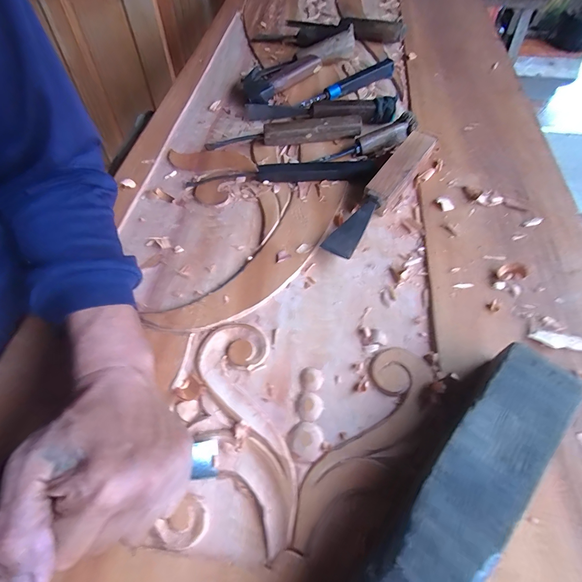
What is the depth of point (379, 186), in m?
0.371
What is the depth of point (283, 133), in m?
0.433
